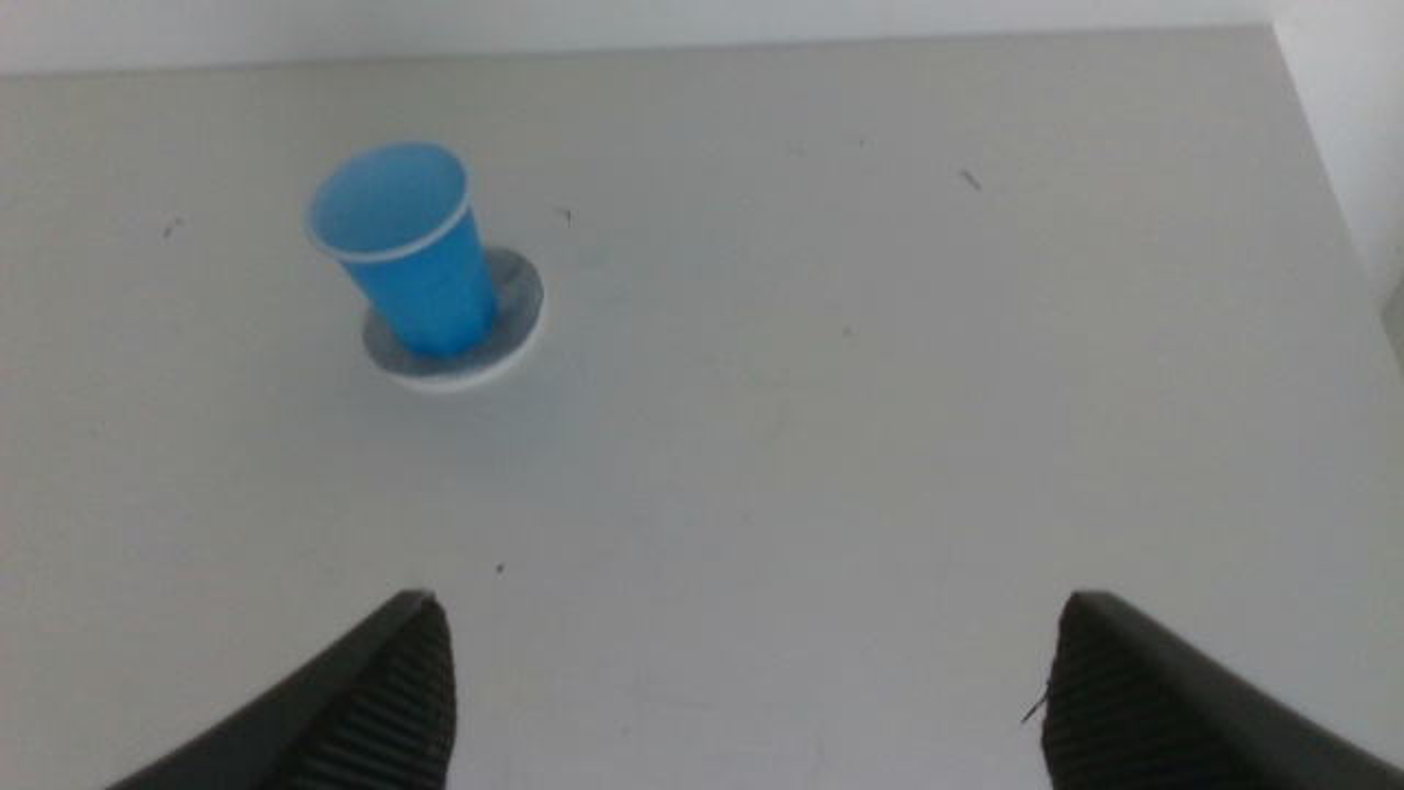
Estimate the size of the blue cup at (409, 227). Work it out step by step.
Real size ≈ 9.3 cm
Edge pixels: (350, 161), (492, 321)
Size in the image = √((492 - 350)² + (321 - 161)²) = 214 px
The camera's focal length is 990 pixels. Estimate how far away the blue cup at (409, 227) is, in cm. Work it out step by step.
Distance = focal length · real size / size in the image = 990 · 9.3 / 214 = 43.0 cm
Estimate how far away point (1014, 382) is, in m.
0.433
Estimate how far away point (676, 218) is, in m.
0.514
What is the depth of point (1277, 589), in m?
0.365
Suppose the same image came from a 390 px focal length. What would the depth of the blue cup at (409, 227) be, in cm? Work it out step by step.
Distance = focal length · real size / size in the image = 390 · 9.3 / 214 = 16.9 cm
